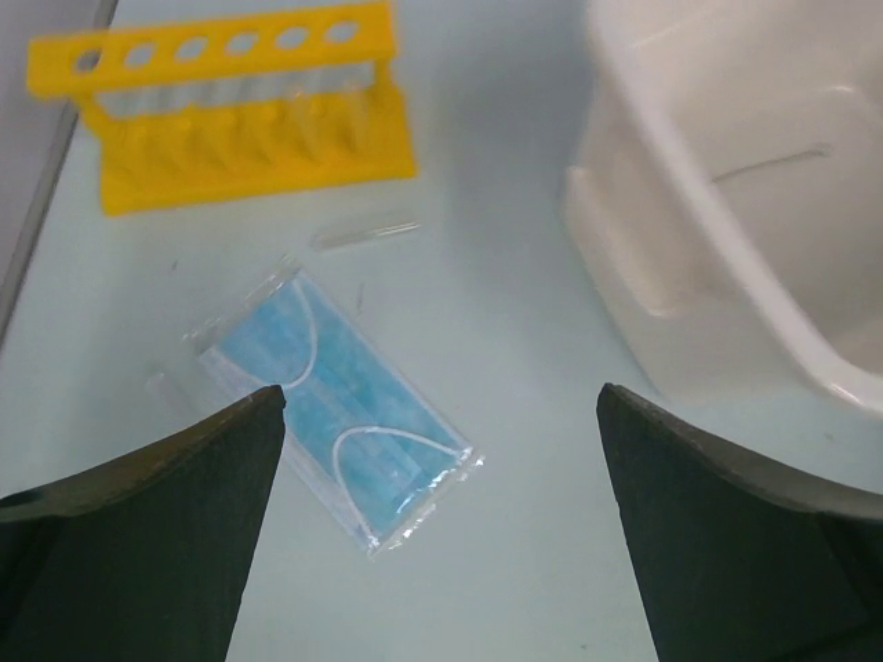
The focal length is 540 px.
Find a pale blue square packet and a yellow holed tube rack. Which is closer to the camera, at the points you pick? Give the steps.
Pale blue square packet: pixel (331, 400), depth ≈ 36.7 cm
Yellow holed tube rack: pixel (235, 104), depth ≈ 41.2 cm
Comparison: 36.7 < 41.2
Closer: pale blue square packet
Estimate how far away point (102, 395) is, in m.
0.366
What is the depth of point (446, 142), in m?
0.422
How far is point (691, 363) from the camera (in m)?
0.299
